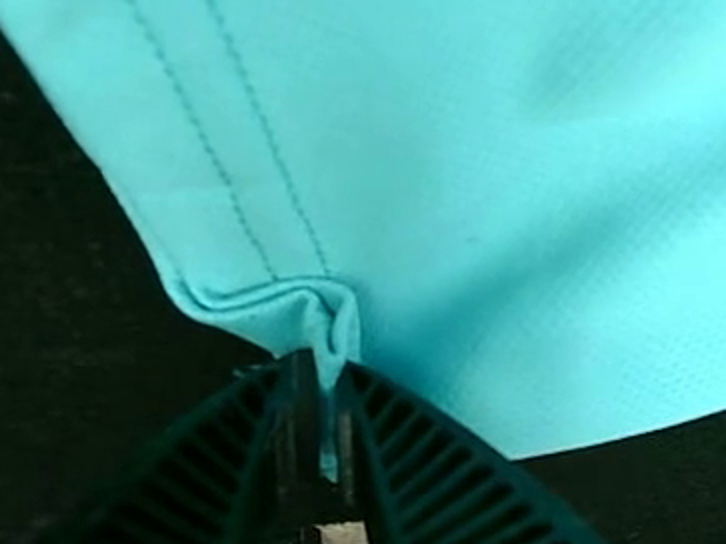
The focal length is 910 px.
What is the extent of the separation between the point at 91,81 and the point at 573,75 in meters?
0.058

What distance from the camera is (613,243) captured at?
0.420ft

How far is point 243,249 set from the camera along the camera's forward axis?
0.413ft

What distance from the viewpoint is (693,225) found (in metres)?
0.127

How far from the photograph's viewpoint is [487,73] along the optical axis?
11.1 cm

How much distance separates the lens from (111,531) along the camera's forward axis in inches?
3.65

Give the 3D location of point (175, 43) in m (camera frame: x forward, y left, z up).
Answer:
(0.105, 0.021, 0.026)

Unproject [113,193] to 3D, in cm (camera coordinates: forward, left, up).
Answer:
(12.1, 3.3, 1.0)

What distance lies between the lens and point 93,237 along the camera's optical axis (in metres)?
0.129

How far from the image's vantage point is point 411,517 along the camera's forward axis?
97 mm

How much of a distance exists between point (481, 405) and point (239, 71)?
7.0 cm

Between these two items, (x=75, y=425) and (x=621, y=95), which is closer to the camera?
(x=621, y=95)

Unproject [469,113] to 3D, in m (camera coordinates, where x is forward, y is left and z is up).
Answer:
(0.114, -0.013, 0.020)

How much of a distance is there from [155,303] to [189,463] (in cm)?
4.3

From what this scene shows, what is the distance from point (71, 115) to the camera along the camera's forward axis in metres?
0.111

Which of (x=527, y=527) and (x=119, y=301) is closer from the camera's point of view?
(x=527, y=527)

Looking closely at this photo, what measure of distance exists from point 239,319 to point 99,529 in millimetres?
42

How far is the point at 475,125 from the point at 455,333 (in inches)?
1.49

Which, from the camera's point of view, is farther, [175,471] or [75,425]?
[75,425]

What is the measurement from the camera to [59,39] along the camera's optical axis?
4.05 inches

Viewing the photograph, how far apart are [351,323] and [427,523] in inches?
1.63
